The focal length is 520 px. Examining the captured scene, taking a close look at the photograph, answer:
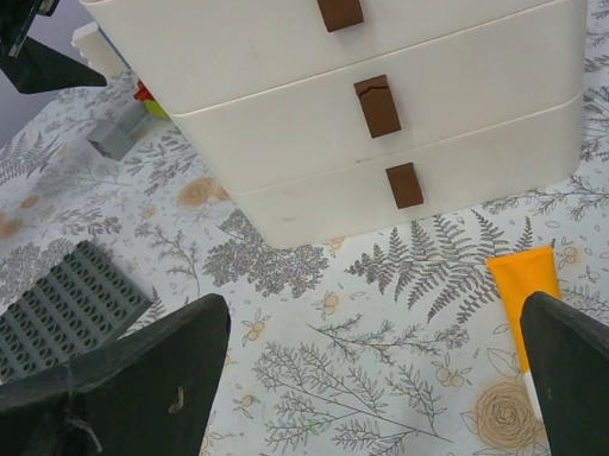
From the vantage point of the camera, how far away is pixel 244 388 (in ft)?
1.240

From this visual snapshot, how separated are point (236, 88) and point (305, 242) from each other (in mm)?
157

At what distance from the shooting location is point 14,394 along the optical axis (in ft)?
0.273

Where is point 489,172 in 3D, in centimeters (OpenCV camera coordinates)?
(13.6, -4.1, 36.6)

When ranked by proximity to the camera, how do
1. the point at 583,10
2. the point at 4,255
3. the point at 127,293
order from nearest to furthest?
the point at 583,10 → the point at 127,293 → the point at 4,255

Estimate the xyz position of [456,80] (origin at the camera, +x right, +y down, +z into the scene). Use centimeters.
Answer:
(9.3, -9.1, 30.7)

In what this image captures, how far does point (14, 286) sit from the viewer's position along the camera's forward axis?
555 millimetres

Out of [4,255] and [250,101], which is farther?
[4,255]

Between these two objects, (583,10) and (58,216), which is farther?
(58,216)

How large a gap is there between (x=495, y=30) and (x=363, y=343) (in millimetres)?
221

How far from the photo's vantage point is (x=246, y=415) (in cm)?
36.4

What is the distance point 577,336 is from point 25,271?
1.889 feet

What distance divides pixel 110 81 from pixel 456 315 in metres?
0.619

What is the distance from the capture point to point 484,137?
34.0 centimetres

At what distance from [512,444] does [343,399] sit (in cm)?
11.2

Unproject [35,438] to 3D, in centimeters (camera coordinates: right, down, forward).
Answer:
(-3.5, 2.7, 7.1)

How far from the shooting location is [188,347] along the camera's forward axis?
122 mm

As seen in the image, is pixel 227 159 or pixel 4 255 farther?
pixel 4 255

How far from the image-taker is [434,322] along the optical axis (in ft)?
1.143

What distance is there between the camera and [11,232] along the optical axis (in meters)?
0.619

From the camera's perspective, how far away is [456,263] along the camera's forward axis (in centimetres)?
37.1

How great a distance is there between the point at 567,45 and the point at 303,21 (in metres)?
0.157

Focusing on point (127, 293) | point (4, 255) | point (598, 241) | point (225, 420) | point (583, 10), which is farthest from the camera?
point (4, 255)
